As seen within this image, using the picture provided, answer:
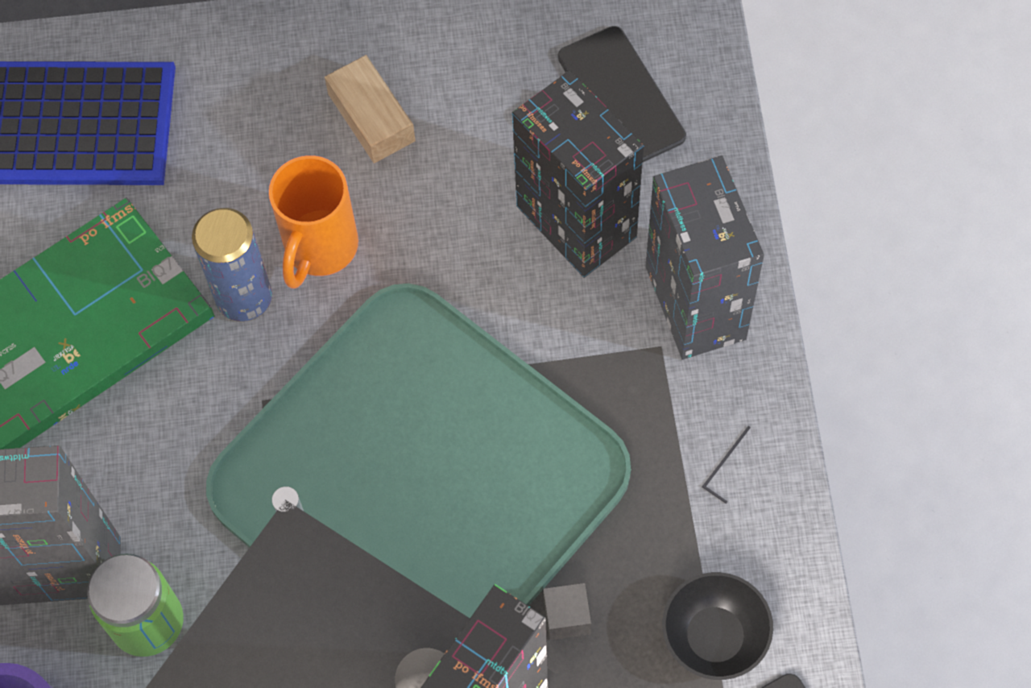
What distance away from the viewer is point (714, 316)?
1748 millimetres

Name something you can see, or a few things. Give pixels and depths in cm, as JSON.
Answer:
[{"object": "bowl", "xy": [718, 626], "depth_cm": 171.5}, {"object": "can", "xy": [232, 263], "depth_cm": 173.0}]

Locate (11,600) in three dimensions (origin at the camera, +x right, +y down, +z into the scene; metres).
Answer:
(-0.436, 0.222, 1.730)

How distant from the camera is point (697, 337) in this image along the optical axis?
70.03 inches

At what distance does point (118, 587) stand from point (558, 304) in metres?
0.481

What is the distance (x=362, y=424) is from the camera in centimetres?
179.7

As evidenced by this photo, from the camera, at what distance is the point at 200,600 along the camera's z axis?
68.48 inches

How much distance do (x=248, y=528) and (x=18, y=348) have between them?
272mm

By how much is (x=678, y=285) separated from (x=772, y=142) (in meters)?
1.022

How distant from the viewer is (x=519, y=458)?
178.1cm

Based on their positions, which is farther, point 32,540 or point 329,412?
point 329,412

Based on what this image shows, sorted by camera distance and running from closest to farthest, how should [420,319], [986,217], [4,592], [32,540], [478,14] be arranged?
[32,540] < [4,592] < [420,319] < [478,14] < [986,217]

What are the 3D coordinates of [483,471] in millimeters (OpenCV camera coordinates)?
(-28, 113, 1777)

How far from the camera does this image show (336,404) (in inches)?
71.08

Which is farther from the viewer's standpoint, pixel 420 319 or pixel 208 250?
pixel 420 319

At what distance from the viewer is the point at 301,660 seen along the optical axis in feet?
4.240

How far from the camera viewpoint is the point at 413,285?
6.036 ft

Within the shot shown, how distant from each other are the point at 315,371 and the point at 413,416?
0.330 ft
